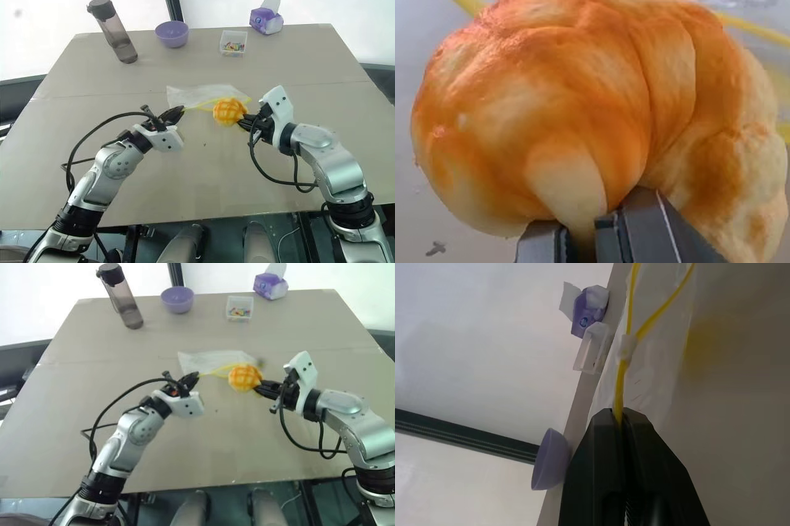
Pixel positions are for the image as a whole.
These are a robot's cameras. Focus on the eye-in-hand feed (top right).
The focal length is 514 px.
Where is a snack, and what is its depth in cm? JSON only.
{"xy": [589, 117], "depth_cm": 8.1}
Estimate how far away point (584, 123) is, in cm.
8.0
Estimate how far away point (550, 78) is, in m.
0.082
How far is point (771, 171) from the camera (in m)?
0.105
